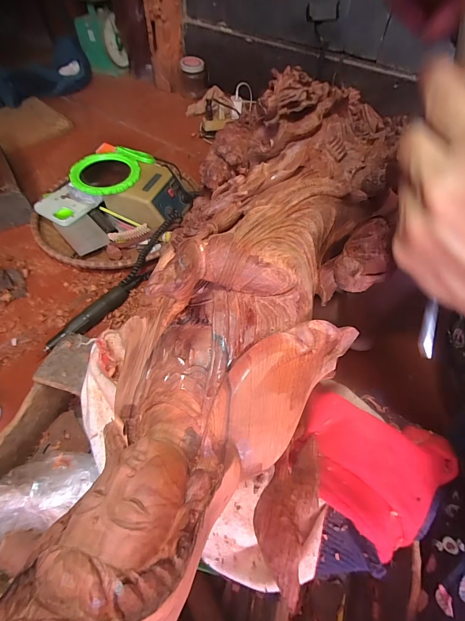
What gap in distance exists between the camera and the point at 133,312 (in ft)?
1.72

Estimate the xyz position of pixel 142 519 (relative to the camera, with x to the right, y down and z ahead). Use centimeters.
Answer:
(-4.1, 9.4, 14.0)

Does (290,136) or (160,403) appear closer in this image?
(160,403)

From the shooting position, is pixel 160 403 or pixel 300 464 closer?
pixel 160 403

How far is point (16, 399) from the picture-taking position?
437 mm

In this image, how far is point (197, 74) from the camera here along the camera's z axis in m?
0.90

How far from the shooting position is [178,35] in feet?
2.84

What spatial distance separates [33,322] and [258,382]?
0.46m

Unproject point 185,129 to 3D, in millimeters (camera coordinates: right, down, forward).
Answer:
(-129, -495, 847)

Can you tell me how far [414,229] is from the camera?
148 mm

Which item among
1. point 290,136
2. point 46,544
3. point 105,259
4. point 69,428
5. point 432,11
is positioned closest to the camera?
point 46,544

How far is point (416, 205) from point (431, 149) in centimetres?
2.8

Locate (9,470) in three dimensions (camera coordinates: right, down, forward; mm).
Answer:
(-226, 162, 315)

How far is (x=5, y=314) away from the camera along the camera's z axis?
51.0 cm

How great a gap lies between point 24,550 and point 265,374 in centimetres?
27.1

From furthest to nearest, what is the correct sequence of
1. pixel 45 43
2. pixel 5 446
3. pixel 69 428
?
1. pixel 45 43
2. pixel 69 428
3. pixel 5 446

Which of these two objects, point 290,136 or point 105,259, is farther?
point 105,259

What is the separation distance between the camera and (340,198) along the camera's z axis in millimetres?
349

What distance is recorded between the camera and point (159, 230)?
1.919 ft

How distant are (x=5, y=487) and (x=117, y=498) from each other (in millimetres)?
228

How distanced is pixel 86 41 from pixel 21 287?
2.942 ft

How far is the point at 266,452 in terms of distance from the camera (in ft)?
0.60

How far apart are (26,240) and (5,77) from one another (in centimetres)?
57.1
